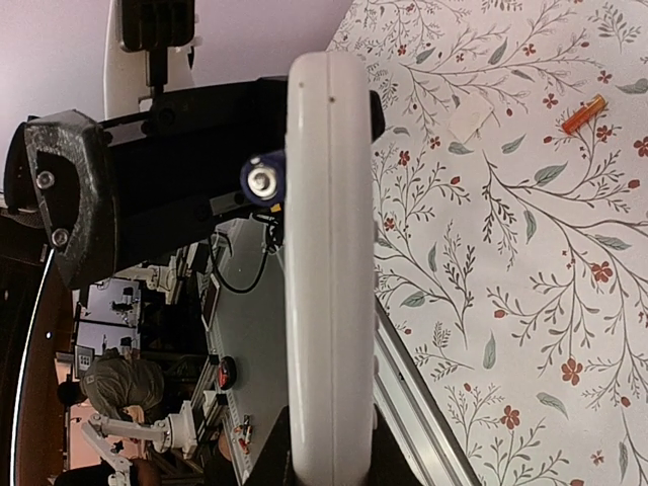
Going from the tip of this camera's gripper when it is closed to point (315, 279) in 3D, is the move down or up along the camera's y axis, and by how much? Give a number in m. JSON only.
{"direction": "up", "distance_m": 0.046}

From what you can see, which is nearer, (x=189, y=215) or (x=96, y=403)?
(x=189, y=215)

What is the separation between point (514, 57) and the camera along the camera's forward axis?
10.38 inches

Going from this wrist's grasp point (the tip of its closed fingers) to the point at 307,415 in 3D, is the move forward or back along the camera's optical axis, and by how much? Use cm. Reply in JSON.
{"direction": "back", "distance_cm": 3.4}

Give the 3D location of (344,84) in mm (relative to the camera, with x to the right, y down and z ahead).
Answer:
(4, -29, 60)

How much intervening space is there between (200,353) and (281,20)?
3.617 metres

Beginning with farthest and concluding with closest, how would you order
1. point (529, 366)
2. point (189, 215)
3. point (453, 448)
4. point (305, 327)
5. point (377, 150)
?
1. point (377, 150)
2. point (453, 448)
3. point (529, 366)
4. point (189, 215)
5. point (305, 327)

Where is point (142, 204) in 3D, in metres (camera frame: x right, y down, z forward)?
(-0.080, -0.016, 0.136)

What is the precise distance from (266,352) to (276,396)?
0.272 ft

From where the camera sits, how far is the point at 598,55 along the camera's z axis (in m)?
0.192

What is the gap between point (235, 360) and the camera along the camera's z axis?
27.72 inches

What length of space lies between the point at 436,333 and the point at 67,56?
739mm

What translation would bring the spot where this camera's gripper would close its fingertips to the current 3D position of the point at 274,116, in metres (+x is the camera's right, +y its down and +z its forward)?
(-0.025, -0.111, 0.060)

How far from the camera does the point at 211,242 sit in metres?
0.832

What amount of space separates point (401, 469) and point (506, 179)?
0.267 m

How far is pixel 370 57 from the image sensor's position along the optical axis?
466 millimetres

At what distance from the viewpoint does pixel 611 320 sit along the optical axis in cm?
17.5

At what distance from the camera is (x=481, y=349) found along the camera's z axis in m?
0.261

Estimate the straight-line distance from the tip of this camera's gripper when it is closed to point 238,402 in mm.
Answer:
665

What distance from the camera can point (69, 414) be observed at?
8.009ft

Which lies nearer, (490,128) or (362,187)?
(362,187)

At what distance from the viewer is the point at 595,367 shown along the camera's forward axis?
17.7cm

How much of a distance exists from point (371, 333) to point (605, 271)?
0.223 meters

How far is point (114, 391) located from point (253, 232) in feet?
7.703

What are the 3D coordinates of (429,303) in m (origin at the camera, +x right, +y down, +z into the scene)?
(0.099, 0.059, 0.317)

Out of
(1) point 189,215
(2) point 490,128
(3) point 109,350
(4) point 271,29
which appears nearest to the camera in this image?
(1) point 189,215

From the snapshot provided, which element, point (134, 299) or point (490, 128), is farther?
point (134, 299)
